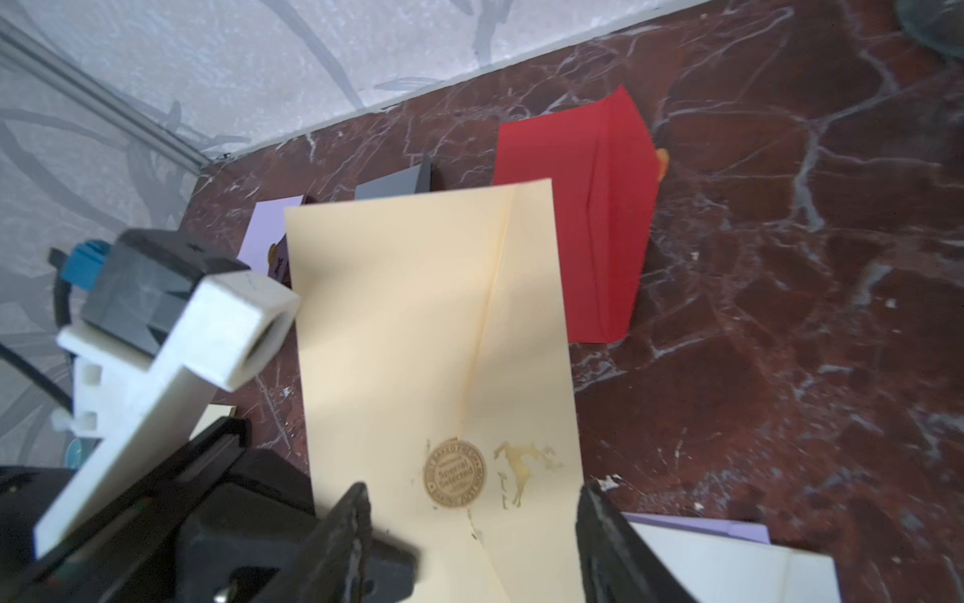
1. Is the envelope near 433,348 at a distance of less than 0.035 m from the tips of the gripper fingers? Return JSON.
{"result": false}
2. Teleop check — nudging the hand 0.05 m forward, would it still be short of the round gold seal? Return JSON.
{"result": false}
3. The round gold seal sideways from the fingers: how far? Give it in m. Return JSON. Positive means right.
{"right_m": -0.008}
